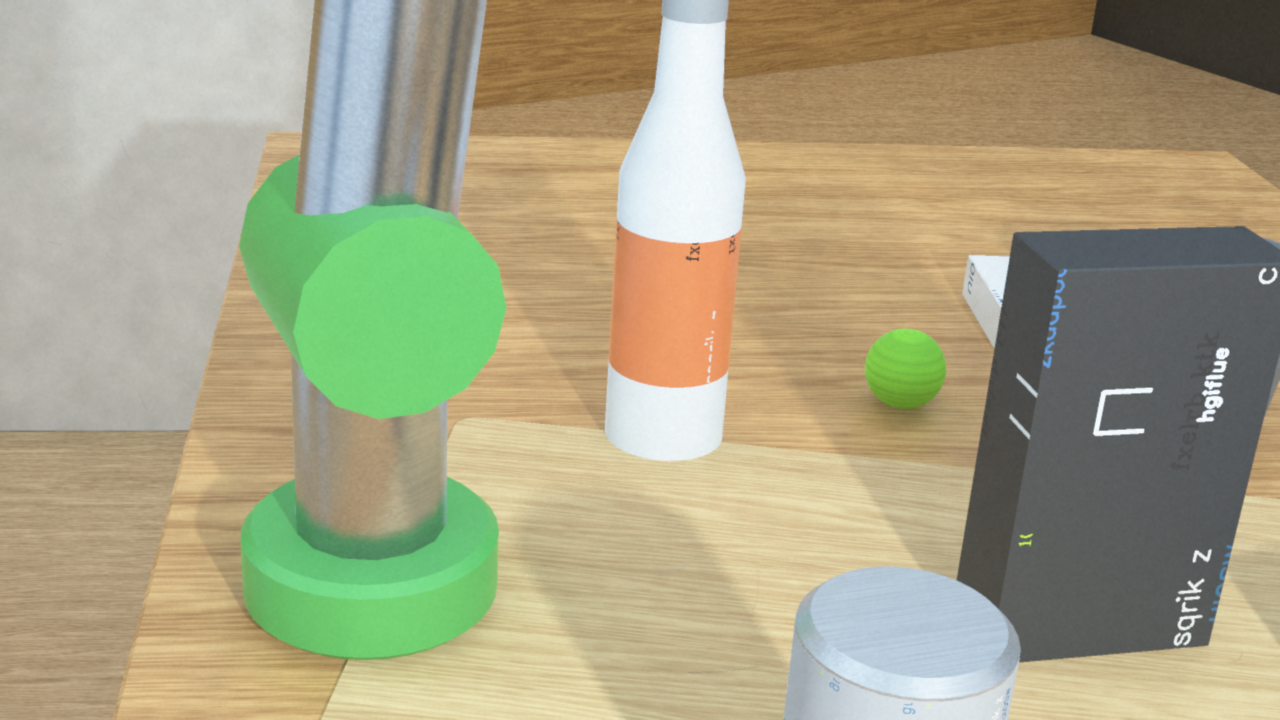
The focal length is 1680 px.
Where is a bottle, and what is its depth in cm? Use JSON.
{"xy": [677, 250], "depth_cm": 77.9}
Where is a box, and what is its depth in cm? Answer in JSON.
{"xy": [1120, 434], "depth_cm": 64.7}
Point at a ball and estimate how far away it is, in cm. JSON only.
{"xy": [905, 368], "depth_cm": 87.2}
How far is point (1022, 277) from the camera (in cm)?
63.9
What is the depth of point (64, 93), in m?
2.031
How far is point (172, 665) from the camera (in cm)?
65.3
